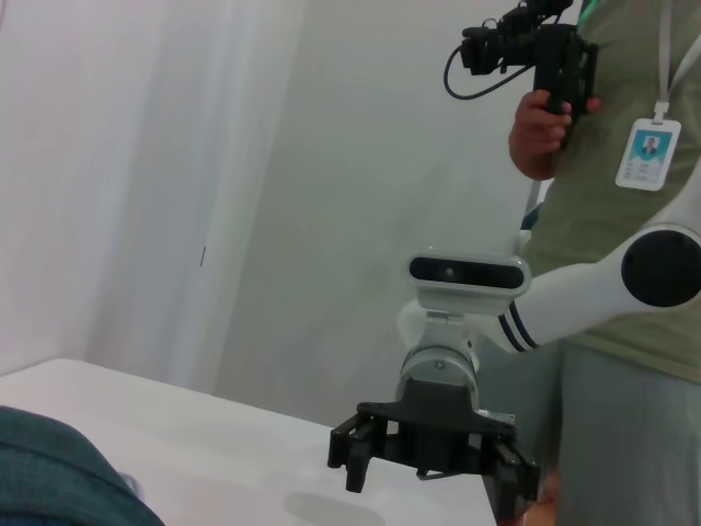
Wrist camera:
Q1. Please determine how far apart the point at x=633, y=324 and the point at x=326, y=374 are. Measure in m.
A1. 1.1

Q2. Taking depth into account, what's the distance between the point at x=432, y=109 and the person at x=613, y=197? Measure in m.
A2. 0.9

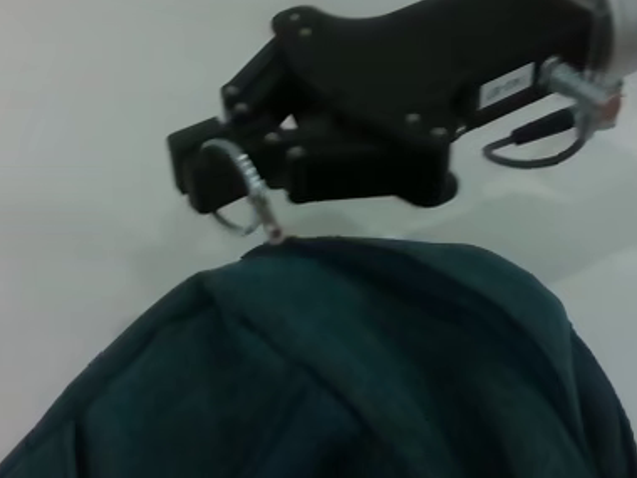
Q3. Please determine how far apart the point at x=146, y=213 and the point at x=305, y=36 are. Measure in m.
A3. 0.2

Q4. Taking depth into account, what's the distance between the point at x=607, y=359 and the point at x=29, y=237? Measure in m.
A4. 0.3

